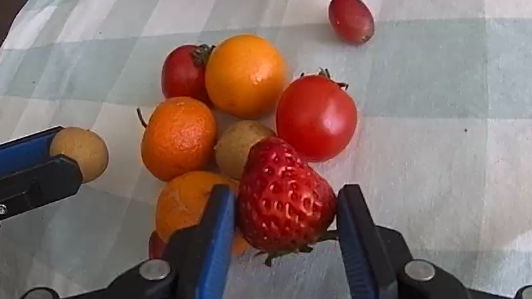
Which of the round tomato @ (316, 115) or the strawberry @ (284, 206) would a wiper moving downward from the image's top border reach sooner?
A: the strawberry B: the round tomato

B

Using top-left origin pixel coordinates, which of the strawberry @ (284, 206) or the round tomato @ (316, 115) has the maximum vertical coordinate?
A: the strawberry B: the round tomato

A

